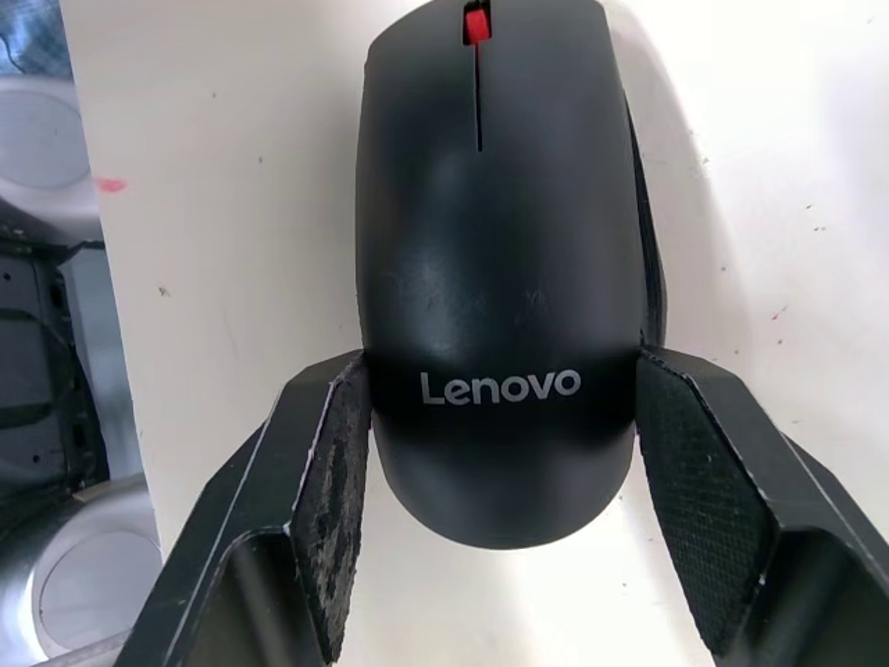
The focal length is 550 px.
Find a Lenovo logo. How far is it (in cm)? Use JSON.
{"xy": [461, 392], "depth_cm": 8.9}
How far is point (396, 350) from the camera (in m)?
0.09
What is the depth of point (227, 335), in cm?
15.2
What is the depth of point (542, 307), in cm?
8.8
